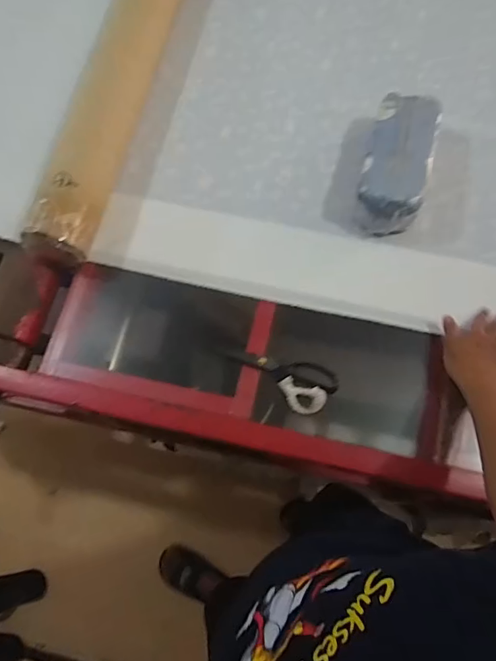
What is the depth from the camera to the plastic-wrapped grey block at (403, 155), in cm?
77.0
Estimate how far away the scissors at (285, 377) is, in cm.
70.9
